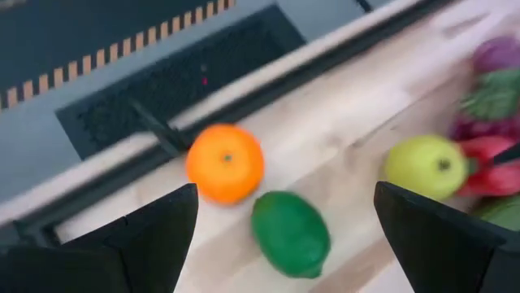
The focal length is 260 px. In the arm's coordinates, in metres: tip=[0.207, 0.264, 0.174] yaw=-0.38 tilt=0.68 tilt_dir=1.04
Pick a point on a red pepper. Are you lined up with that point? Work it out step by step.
Red pepper: pixel (493, 180)
Spot straight below the gripper: (256, 218)
Error right in the image ≈ 0.249 m
Error up in the image ≈ 0.038 m
Image right, in the arm's axes = (cos(yaw), sin(yaw)) = (cos(-0.38), sin(-0.38)) = (0.929, -0.371)
Image up, in the arm's axes = (-sin(yaw), cos(yaw)) = (0.371, 0.929)
Move = error right × image right + error up × image up = 0.249 × (0.929, -0.371) + 0.038 × (0.371, 0.929) = (0.245, -0.057) m
New position = tip + move = (0.207, 0.264) + (0.245, -0.057) = (0.452, 0.207) m
Distance to move = √(0.245² + (-0.057)²) = 0.252 m
Lined up (within 0.02 m)? 0.252 ≥ 0.02, so no
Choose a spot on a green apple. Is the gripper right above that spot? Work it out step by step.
Green apple: pixel (425, 163)
Spot straight below the gripper: (256, 218)
Error right in the image ≈ 0.167 m
Error up in the image ≈ 0.052 m
Image right, in the arm's axes = (cos(yaw), sin(yaw)) = (cos(-0.38), sin(-0.38)) = (0.929, -0.371)
Image up, in the arm's axes = (-sin(yaw), cos(yaw)) = (0.371, 0.929)
Move = error right × image right + error up × image up = 0.167 × (0.929, -0.371) + 0.052 × (0.371, 0.929) = (0.174, -0.014) m
New position = tip + move = (0.207, 0.264) + (0.174, -0.014) = (0.381, 0.250) m
Distance to move = √(0.174² + (-0.014)²) = 0.175 m
Lined up (within 0.02 m)? 0.175 ≥ 0.02, so no
